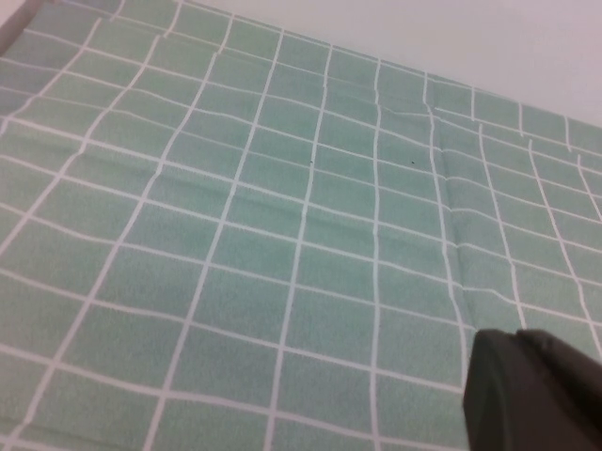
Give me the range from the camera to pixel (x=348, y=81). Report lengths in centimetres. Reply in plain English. The range from the camera to pixel (x=348, y=81) is 47.2 centimetres.
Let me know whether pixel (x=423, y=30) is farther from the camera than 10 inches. yes
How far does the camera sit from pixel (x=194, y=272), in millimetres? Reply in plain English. The z-distance from the camera to pixel (x=194, y=272) is 293 millimetres.
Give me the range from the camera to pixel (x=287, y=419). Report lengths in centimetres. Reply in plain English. The camera sees pixel (x=287, y=419) at a depth of 25.0 centimetres.
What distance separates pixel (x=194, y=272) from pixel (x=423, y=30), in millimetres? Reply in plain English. The segment joining pixel (x=194, y=272) and pixel (x=423, y=30) has a length of 318 millimetres.
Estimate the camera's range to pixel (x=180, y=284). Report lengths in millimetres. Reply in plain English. Pixel (x=180, y=284) has a depth from the camera of 286 millimetres.
